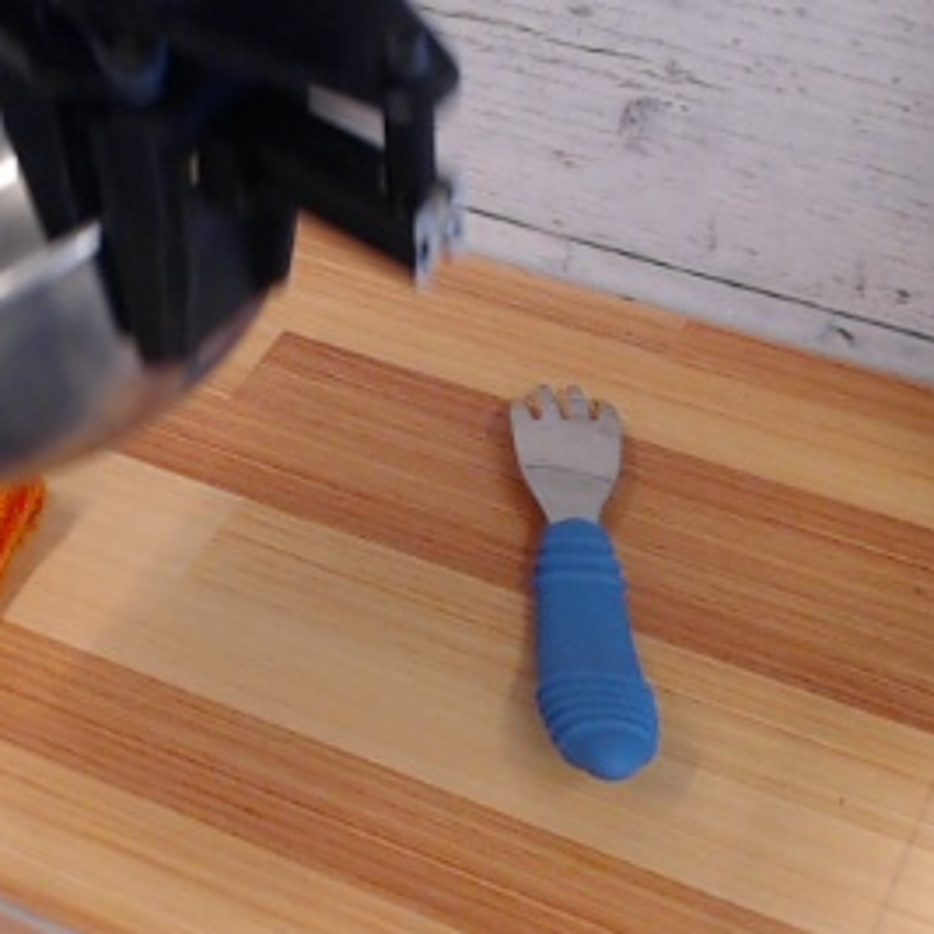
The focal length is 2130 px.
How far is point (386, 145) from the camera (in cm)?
25.6
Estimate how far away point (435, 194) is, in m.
0.261
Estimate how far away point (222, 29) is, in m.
0.256
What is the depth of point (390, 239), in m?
0.265
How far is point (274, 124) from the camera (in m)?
0.272
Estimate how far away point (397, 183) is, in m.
0.261
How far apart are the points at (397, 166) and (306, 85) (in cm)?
1.5
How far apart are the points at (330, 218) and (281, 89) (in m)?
0.019
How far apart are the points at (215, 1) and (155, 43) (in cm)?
2.6
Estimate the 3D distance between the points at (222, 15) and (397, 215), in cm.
3.2
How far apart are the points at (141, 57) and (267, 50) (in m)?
0.034
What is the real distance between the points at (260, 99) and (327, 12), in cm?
2.1
